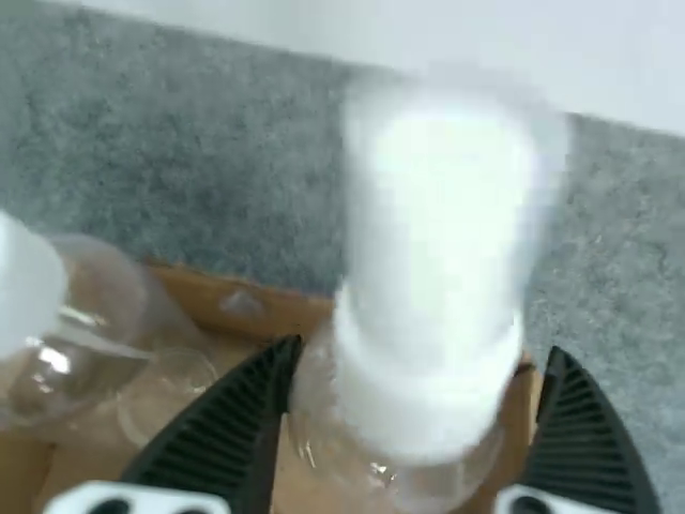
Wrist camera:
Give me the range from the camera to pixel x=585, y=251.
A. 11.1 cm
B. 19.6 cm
B
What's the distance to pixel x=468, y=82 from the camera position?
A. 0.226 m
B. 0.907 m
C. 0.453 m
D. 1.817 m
A
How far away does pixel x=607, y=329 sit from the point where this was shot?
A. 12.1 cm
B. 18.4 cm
B
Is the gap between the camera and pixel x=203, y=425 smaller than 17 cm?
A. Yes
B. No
A
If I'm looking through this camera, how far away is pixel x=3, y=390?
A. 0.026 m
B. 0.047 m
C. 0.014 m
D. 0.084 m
D
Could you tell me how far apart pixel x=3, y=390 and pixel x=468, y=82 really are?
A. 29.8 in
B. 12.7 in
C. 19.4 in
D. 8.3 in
D
